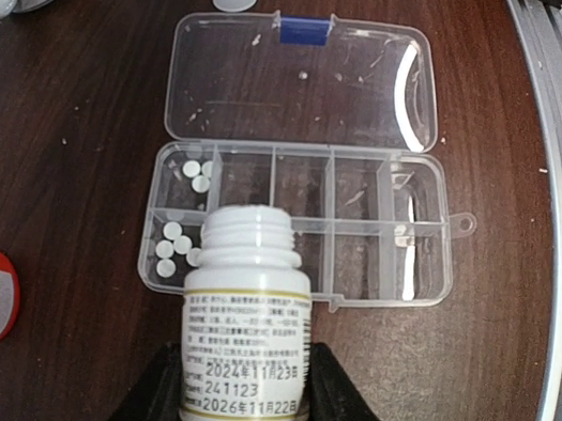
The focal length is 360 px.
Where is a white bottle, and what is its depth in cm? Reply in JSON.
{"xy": [246, 314], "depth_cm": 7.5}
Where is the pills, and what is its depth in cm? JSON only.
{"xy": [182, 244], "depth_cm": 15.4}
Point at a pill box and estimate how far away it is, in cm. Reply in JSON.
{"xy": [305, 84], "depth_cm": 18.4}
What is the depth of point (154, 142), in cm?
18.0
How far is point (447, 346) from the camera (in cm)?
12.9
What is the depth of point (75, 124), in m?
0.19
